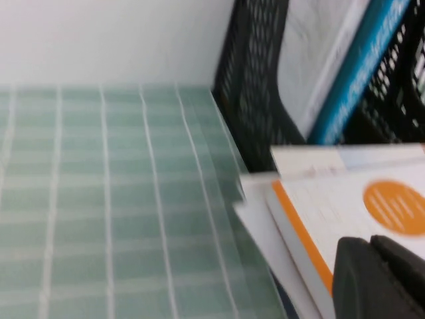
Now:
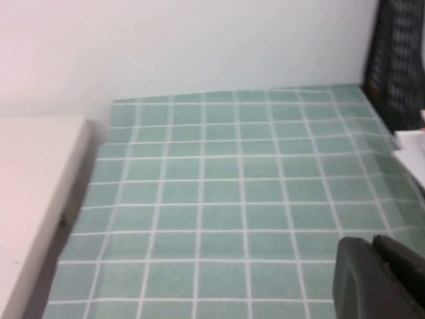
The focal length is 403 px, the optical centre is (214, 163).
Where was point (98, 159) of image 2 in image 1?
out of view
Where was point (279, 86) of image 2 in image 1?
[118, 83]
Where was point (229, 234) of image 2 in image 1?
[25, 309]
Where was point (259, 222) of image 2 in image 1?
[72, 284]
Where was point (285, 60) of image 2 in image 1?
[124, 53]
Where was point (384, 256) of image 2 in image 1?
on the gripper
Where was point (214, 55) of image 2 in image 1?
[26, 38]
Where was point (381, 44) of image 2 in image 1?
[233, 47]
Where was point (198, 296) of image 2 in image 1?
out of view
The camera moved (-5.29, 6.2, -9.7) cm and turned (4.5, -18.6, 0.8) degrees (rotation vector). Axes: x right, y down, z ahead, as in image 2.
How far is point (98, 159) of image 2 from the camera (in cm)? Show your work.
Same point in image 1: out of view, so can't triangulate
Depth ≈ 53.1 cm
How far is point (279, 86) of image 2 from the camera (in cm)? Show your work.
Same point in image 1: (118, 83)
Lens distortion: small
Without the rotation = (118, 83) rotated by (-4.5, 18.6, -0.8) degrees = (250, 118)
Parallax in y = 118 − 86 = 32 px
Pixels from centre = 118 − 163 = -45 px
Depth = (focal length × move down − pixels from centre × move ahead) / parallax = (403 × 6.2 − (-45) × (-9.7)) / 32 = (2498.6 − 436.5) / 32 = 2062.1 / 32 = 64.4 cm
